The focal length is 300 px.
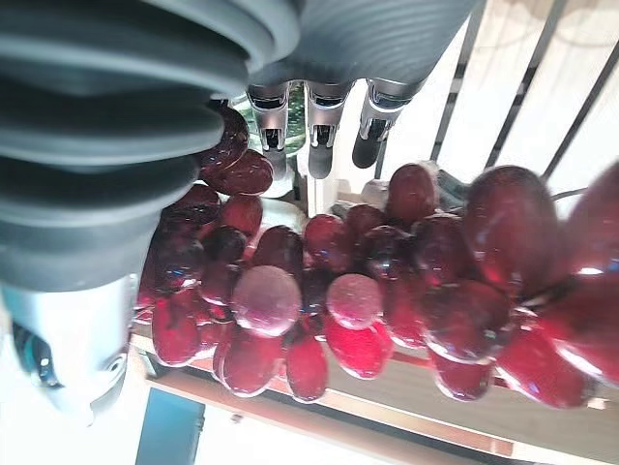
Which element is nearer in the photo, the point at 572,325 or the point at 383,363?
the point at 572,325

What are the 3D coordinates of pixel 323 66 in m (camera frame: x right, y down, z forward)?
(0.008, -0.050, 0.085)

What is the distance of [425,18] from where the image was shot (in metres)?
0.069

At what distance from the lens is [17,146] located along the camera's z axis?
0.138 feet

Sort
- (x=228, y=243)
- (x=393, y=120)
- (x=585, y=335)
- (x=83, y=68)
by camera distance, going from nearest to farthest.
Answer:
1. (x=83, y=68)
2. (x=585, y=335)
3. (x=228, y=243)
4. (x=393, y=120)

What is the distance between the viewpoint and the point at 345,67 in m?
0.087

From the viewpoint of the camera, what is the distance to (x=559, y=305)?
0.067 meters

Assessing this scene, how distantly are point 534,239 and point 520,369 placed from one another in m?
0.031

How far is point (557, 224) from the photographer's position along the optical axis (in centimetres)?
7.0

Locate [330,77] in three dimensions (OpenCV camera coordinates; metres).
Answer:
(0.011, -0.051, 0.091)

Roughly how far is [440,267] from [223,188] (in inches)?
3.04

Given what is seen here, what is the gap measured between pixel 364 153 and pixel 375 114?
0.040m

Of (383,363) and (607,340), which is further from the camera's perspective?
(383,363)

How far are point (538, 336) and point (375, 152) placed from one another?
12.9 centimetres

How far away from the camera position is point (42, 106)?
1.60 inches

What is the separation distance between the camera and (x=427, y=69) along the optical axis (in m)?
0.093

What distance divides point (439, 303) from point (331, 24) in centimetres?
7.1

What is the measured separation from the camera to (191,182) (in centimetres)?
6.4

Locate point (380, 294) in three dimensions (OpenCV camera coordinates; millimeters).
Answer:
(25, 14, 88)

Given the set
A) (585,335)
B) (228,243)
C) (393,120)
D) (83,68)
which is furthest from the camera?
(393,120)

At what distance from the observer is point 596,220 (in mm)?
64

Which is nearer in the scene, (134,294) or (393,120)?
(134,294)

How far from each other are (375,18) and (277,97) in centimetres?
4.6
